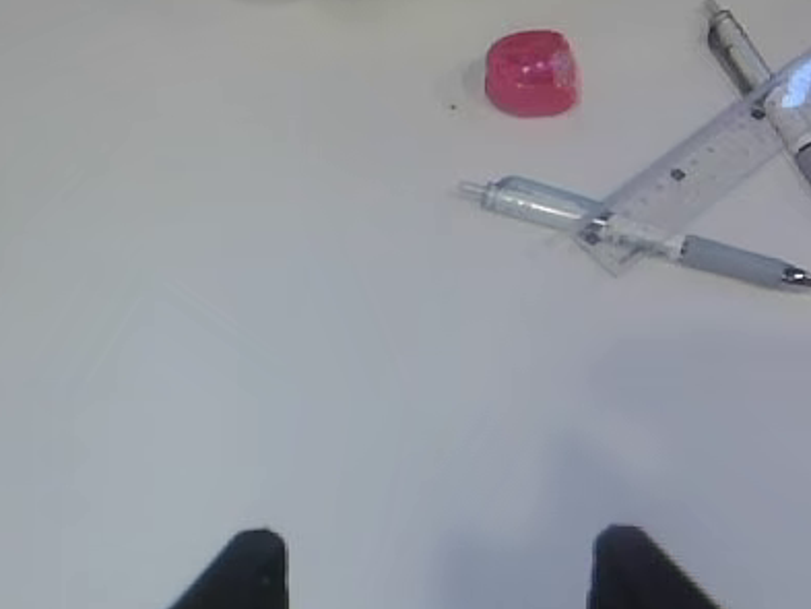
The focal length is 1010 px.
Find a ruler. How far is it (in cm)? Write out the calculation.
Location: (704, 166)
Endpoints: (699, 128), (739, 183)
Span in the image = √((739 − 699)² + (183 − 128)²) = 68 px
True span ≈ 3.1 cm
Depth = focal length × true span / span in the image = 1010 × 3.1 / 68 = 46.0 cm
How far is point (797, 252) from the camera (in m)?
0.418
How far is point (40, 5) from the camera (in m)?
0.484
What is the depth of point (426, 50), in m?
0.473
